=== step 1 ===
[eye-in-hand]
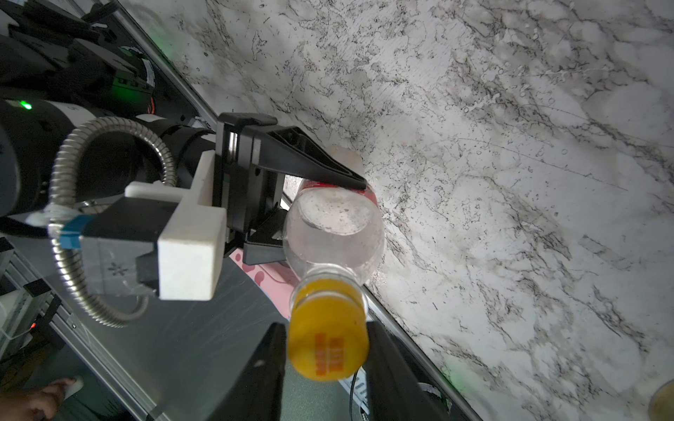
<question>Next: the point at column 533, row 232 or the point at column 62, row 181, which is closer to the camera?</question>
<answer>point at column 62, row 181</answer>
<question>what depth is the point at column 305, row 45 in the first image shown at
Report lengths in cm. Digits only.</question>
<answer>28.3</answer>
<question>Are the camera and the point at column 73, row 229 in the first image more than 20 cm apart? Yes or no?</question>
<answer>no</answer>
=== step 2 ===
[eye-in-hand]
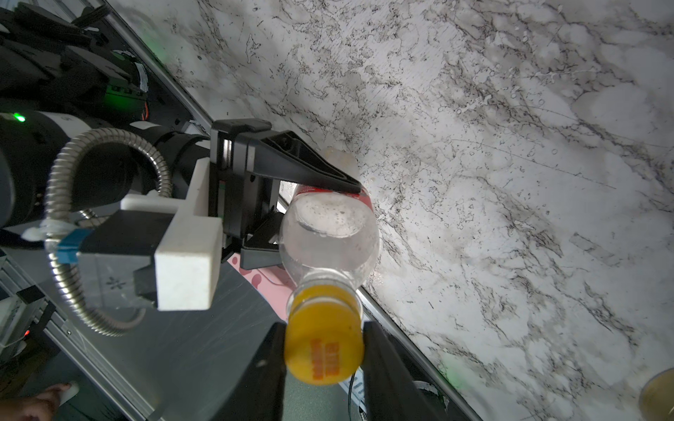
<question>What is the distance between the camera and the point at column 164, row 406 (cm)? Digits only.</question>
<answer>46.3</answer>
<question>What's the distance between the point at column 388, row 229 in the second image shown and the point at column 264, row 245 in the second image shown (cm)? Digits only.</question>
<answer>18.3</answer>
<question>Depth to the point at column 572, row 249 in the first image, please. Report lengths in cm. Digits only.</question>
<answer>27.0</answer>
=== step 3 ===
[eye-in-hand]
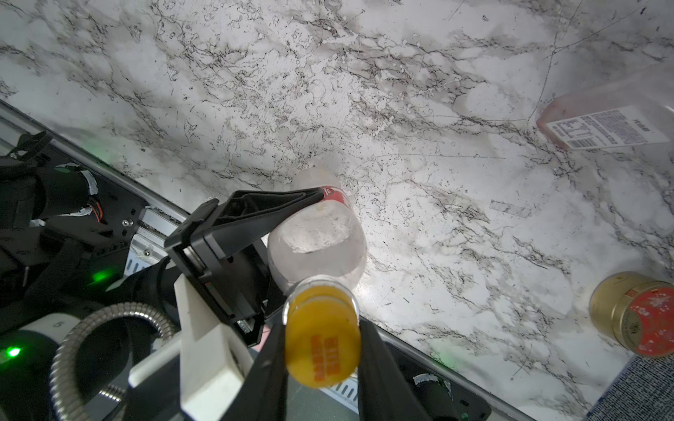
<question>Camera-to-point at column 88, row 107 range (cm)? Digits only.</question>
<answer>33.4</answer>
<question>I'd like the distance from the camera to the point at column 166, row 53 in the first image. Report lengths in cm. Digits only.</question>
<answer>32.1</answer>
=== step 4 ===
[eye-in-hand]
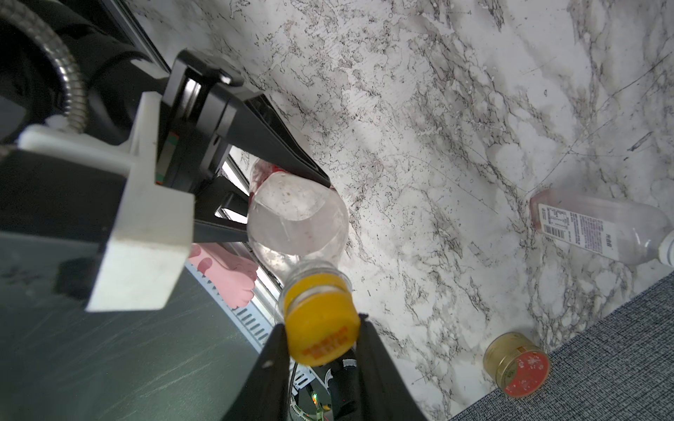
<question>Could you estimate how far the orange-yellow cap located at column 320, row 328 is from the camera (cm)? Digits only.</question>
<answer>7.8</answer>
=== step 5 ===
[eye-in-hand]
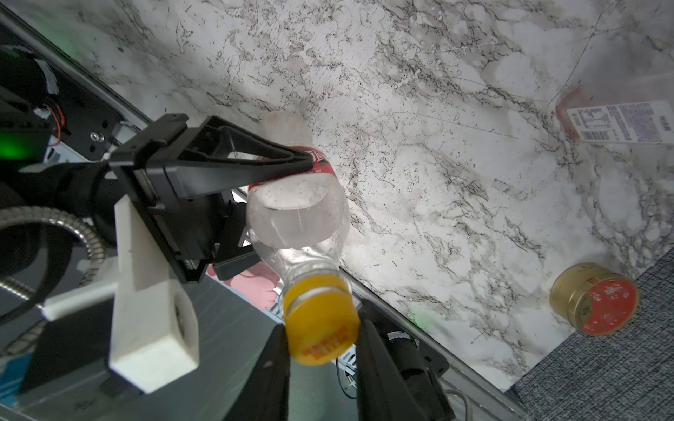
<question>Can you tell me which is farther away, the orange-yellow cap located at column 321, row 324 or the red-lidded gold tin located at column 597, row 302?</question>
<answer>red-lidded gold tin</answer>
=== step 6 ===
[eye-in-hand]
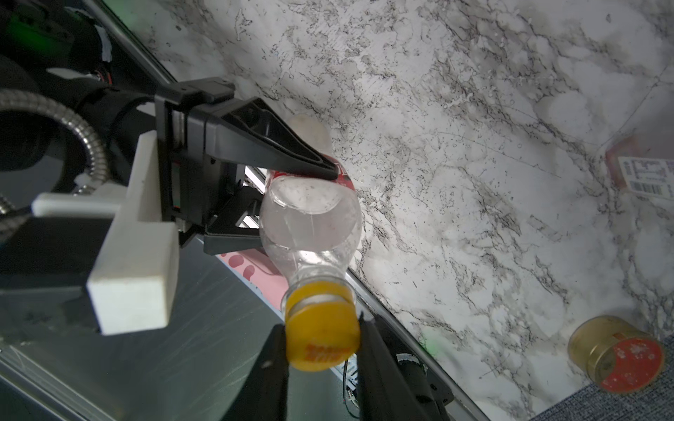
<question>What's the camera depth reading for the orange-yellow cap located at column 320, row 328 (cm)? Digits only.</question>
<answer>7.8</answer>
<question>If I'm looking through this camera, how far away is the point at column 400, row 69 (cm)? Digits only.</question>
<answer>28.3</answer>
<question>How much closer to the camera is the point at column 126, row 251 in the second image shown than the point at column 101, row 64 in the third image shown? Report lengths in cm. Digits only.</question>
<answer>23.9</answer>
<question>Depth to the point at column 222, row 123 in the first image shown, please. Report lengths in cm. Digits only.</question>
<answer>14.6</answer>
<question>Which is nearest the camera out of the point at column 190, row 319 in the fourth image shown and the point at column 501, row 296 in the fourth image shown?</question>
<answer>point at column 190, row 319 in the fourth image shown</answer>
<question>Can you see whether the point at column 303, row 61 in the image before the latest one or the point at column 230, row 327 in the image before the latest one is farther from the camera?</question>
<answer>point at column 230, row 327 in the image before the latest one</answer>
